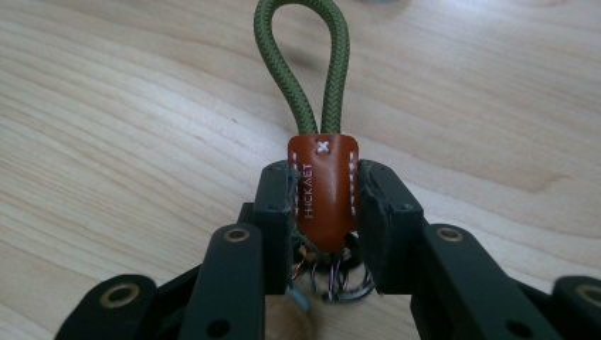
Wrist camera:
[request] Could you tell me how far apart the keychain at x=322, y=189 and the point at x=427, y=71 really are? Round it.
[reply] 4 inches
